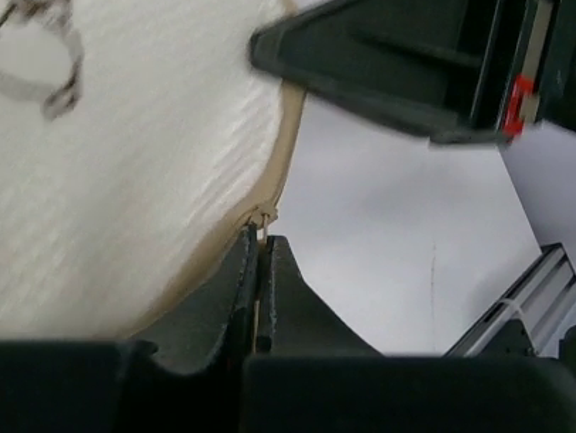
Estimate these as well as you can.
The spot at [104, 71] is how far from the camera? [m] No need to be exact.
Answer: The camera is 0.14 m from the spot at [104, 71].
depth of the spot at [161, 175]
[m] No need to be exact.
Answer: Maybe 0.15 m.
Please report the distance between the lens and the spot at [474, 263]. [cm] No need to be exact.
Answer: Depth: 57 cm.
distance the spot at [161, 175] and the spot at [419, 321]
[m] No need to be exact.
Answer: It comes to 0.38 m.
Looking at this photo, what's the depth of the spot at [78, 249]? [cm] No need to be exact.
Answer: The spot at [78, 249] sits about 13 cm away.
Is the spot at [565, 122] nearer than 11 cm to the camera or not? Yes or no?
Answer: no
